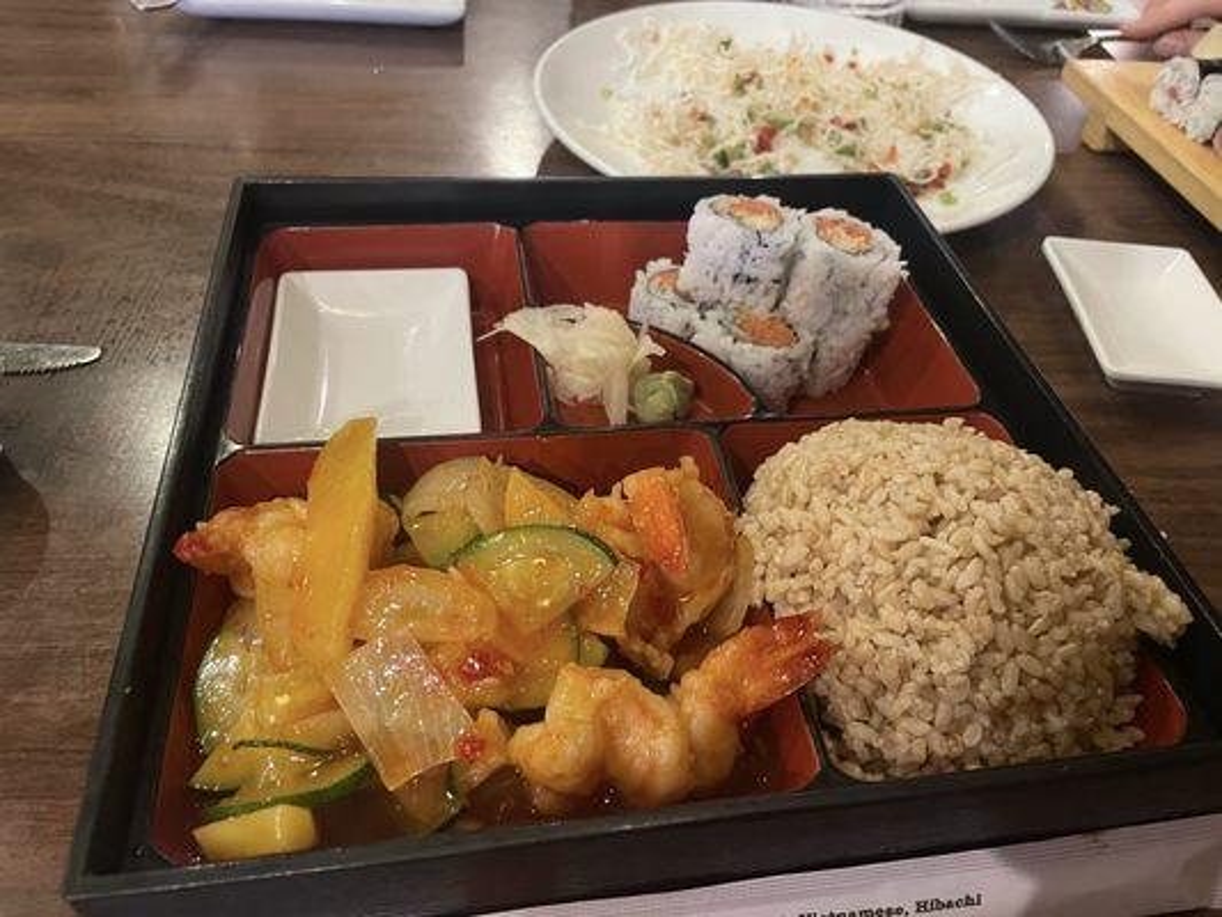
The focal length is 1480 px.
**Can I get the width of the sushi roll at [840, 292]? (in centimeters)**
The true width of the sushi roll at [840, 292] is 3.5 centimeters.

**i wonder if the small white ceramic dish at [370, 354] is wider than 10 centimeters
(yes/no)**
No.

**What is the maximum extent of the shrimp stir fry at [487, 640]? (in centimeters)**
Tip to tip, the shrimp stir fry at [487, 640] measures about 15.2 centimeters.

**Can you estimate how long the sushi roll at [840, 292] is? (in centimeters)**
The true length of the sushi roll at [840, 292], not its pixel size, is 6.0 centimeters.

